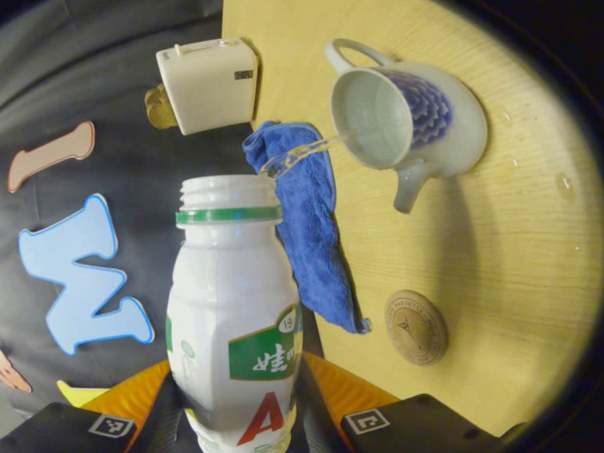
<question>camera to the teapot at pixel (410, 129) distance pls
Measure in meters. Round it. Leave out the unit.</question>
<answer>0.11</answer>
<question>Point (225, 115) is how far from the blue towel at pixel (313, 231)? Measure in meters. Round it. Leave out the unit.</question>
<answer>0.33</answer>
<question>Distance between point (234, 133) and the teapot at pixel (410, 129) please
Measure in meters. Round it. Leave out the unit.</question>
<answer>0.52</answer>
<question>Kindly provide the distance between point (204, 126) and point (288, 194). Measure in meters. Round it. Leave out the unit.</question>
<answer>0.25</answer>
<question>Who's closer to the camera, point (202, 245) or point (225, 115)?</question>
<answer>point (202, 245)</answer>
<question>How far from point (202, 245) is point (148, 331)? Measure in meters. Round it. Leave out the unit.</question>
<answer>0.54</answer>
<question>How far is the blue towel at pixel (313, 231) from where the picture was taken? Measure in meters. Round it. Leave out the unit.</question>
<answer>0.40</answer>
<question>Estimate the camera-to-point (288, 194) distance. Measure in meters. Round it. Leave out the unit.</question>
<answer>0.46</answer>
